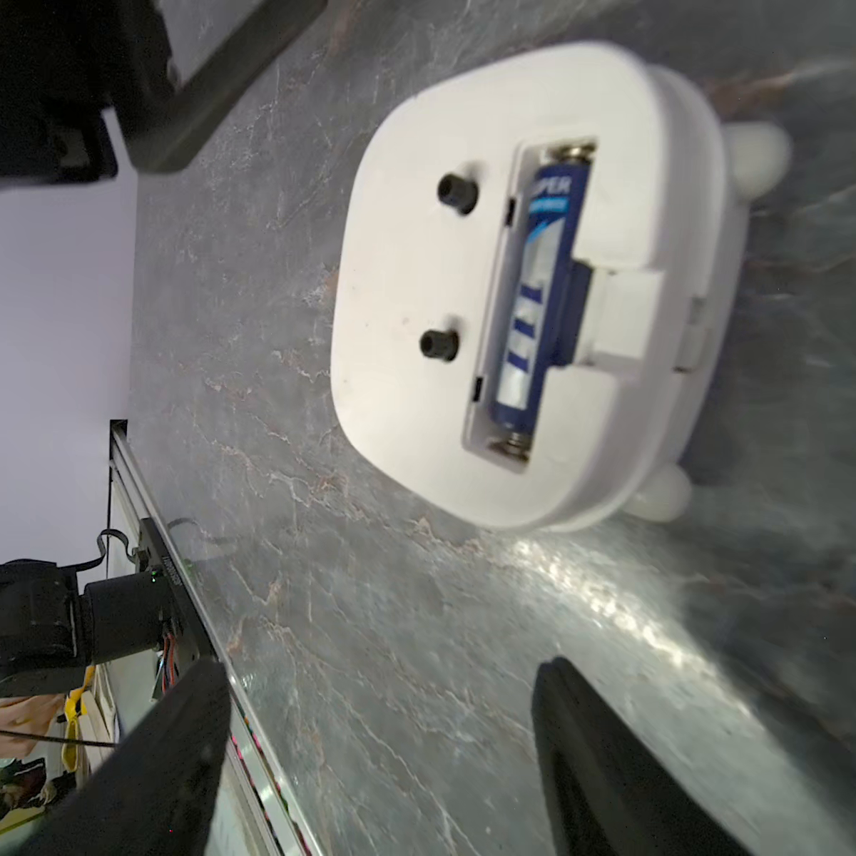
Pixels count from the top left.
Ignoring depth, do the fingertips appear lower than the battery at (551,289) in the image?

Yes.

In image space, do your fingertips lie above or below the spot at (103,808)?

Above.

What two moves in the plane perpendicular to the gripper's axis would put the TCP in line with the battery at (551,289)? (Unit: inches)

1.2 inches right; 2.7 inches up.

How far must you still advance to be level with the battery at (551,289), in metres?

About 0.027 metres.

